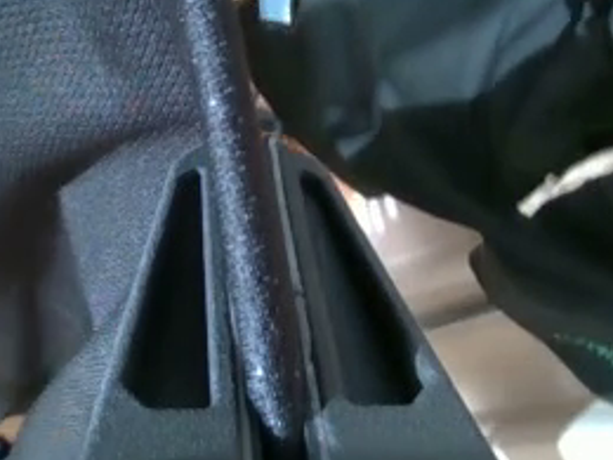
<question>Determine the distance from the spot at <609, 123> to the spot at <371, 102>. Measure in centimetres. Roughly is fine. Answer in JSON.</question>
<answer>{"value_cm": 19}</answer>
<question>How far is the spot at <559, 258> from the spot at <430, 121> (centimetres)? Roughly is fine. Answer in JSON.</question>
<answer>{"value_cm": 16}</answer>
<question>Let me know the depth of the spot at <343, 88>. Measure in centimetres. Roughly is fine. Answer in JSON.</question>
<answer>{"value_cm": 67}</answer>
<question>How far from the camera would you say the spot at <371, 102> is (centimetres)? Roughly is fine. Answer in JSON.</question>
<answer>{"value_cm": 65}</answer>
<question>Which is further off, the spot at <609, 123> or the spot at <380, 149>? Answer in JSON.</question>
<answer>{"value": "spot at <380, 149>"}</answer>
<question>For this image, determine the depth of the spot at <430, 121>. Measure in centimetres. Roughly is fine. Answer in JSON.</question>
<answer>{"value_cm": 62}</answer>
